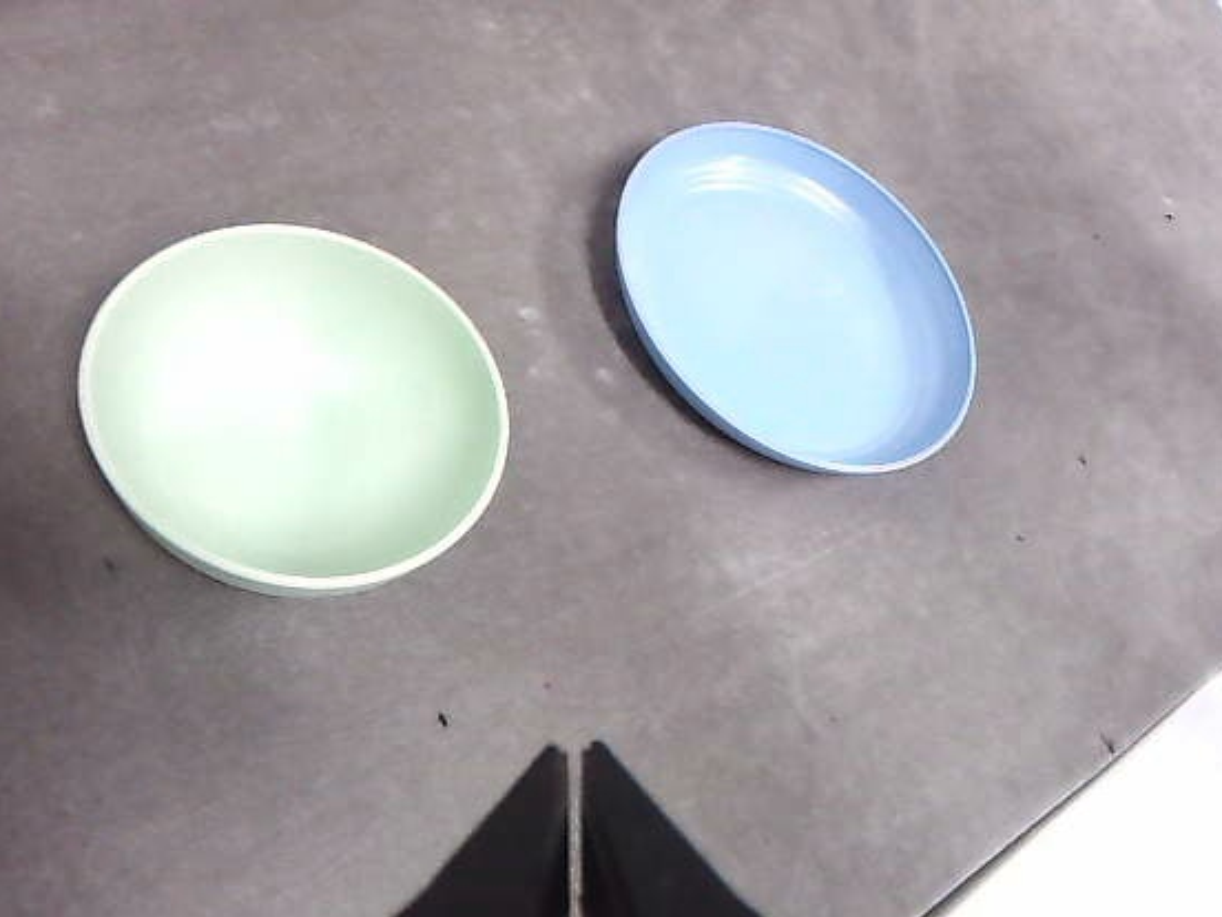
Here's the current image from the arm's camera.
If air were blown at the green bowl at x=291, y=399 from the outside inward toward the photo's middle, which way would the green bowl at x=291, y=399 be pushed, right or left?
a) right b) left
a
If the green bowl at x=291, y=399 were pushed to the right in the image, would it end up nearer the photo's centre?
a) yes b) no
a
